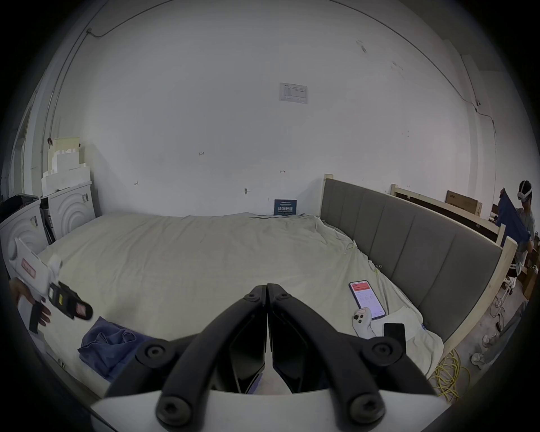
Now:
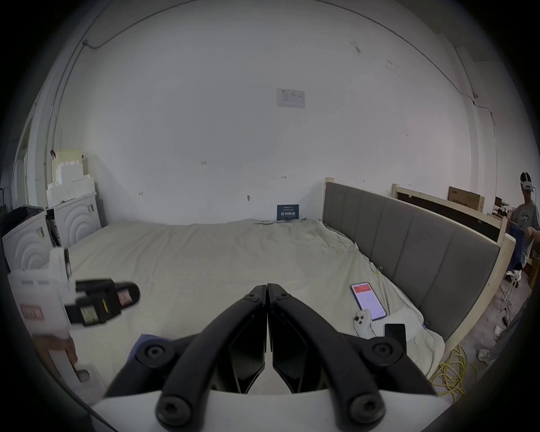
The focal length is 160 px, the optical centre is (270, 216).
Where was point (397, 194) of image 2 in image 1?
[396, 194]
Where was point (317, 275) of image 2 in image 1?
[315, 272]
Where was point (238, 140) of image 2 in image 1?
[238, 132]
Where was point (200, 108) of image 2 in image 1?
[201, 99]
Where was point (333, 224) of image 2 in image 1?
[331, 221]
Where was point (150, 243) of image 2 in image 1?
[144, 234]
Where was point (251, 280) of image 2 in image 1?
[247, 275]
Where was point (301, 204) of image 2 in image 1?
[299, 200]
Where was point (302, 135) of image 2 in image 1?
[303, 130]
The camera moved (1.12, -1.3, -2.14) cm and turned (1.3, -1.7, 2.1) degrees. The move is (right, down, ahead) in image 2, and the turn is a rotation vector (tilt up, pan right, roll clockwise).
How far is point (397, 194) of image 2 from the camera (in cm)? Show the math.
In image 1: (396, 194)
Lens distortion: too large to triangulate
Depth by eye ≈ 126.8 cm
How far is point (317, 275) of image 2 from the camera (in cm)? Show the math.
In image 1: (315, 272)
Lens distortion: small
With the camera's turn undone = (315, 272) rotated by (-1.3, 1.7, -2.1) degrees = (323, 275)
Parallax in x = 323 − 317 = 6 px, too small to triangulate
Depth by eye ≈ 56.5 cm
